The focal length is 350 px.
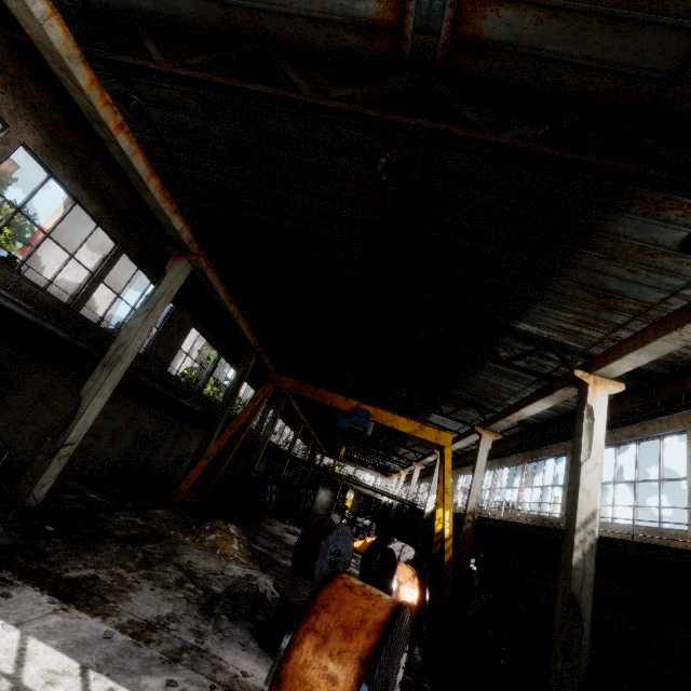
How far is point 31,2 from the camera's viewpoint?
17.8 feet

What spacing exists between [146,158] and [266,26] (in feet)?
13.6

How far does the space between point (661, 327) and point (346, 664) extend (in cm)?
814

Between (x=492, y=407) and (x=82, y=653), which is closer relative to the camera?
(x=82, y=653)

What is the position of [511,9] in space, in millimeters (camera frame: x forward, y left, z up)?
(4910, -2355, 4780)

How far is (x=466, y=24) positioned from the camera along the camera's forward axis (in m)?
5.23

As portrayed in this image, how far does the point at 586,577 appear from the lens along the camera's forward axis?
724 cm

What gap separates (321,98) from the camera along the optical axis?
568 centimetres

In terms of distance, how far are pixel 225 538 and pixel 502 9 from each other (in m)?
13.9

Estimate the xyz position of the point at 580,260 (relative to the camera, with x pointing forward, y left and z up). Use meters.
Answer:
(8.19, -5.56, 2.01)

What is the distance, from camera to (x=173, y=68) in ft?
20.0

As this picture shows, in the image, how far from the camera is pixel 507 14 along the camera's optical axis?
497 cm

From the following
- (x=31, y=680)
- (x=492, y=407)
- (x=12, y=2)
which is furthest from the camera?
(x=492, y=407)

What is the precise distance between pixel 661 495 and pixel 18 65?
1933 centimetres

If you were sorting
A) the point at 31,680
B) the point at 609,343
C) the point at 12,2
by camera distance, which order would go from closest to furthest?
the point at 31,680
the point at 12,2
the point at 609,343

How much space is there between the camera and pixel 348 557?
451 inches

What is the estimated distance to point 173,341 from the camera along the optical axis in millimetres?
16188

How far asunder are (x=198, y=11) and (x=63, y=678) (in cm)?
1021

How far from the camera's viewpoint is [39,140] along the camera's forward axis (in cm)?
867

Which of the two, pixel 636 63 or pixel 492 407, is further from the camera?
pixel 492 407

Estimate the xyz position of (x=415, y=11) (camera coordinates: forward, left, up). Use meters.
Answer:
(5.32, -1.07, 5.14)

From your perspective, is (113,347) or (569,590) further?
(113,347)

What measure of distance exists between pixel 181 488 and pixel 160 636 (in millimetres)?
9661
